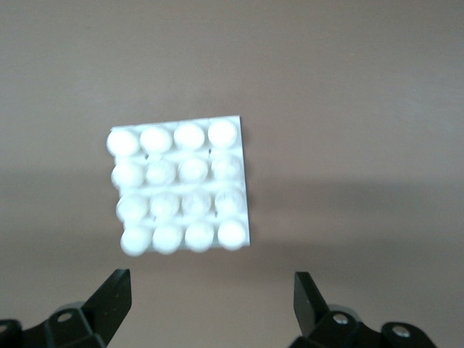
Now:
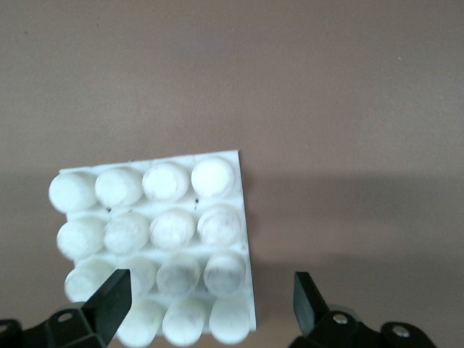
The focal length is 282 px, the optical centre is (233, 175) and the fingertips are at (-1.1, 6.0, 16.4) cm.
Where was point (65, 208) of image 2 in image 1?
[117, 154]
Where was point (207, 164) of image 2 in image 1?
[219, 123]
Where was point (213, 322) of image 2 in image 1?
[220, 233]
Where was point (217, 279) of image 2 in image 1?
[224, 201]
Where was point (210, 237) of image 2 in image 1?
[220, 173]
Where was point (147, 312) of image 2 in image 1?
[174, 227]
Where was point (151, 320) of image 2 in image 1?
[177, 233]
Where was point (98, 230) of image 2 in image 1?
[141, 170]
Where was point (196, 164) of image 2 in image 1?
[210, 125]
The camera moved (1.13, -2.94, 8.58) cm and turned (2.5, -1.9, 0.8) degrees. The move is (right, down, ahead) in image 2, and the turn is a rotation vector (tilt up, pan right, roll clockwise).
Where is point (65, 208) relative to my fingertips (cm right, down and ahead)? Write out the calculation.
Same point in image 1: (117, 154)
Lens distortion: small
With the camera's turn undone = (117, 154) rotated by (-2.5, 1.9, -0.8) degrees = (128, 168)
Disparity in x = 128 − 65 = 63 px
Pixels from centre = 128 − 233 = -105 px
Depth = (focal length × move right − pixels from centre × move ahead) / disparity = (282 × 1.13 − (-105) × 8.58) / 63 = (318.66 − (-900.9)) / 63 = 1219.56 / 63 = 19.4 cm
Right of the camera = (x − centre x) × depth / focal length = (65 − 233) × 19.4 / 282 = -11.6 cm
Down from the camera = (y − centre y) × depth / focal length = (208 − 175) × 19.4 / 282 = 2.3 cm
Offset = (right, down, depth) − fingertips = (-11.6, 2.3, 19.4) − (-1.1, 6.0, 16.4) = (-10.5, -3.7, 3.0) cm
Between the fingers? no
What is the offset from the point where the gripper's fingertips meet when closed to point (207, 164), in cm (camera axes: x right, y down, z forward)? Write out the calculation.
Same point in image 1: (219, 123)
Lens distortion: small
With the camera's turn undone = (219, 123) rotated by (-2.5, 1.9, -0.8) degrees = (228, 136)
Disparity in y = 136 − 164 = -28 px
Pixels from centre = 136 − 175 = -39 px
Depth = (focal length × move down − pixels from centre × move ahead) / disparity = (282 × (-2.94) − (-39) × 8.58) / (-28) = (-829.08 − (-334.62)) / (-28) = -494.46 / (-28) = 17.7 cm
Right of the camera = (x − centre x) × depth / focal length = (207 − 233) × 17.7 / 282 = -1.6 cm
Down from the camera = (y − centre y) × depth / focal length = (164 − 175) × 17.7 / 282 = -0.7 cm
Offset = (right, down, depth) − fingertips = (-1.6, -0.7, 17.7) − (-1.1, 6.0, 16.4) = (-0.5, -6.7, 1.3) cm
Between the fingers? no
